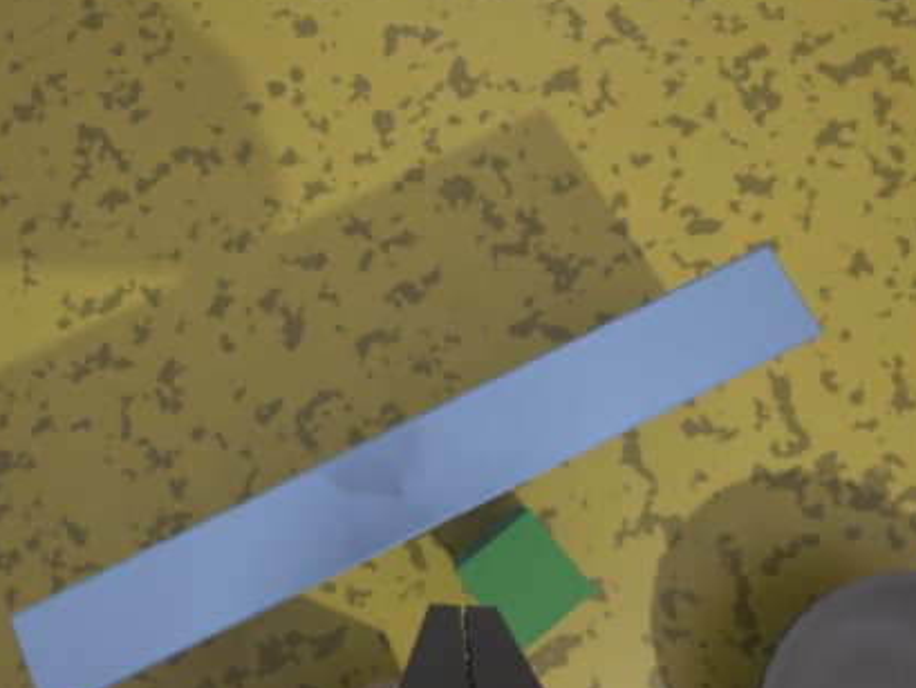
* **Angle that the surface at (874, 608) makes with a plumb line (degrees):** 46°
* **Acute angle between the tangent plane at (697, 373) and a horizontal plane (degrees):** 0°
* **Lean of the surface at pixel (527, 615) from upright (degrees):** 90°
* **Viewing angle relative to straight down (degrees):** 11°
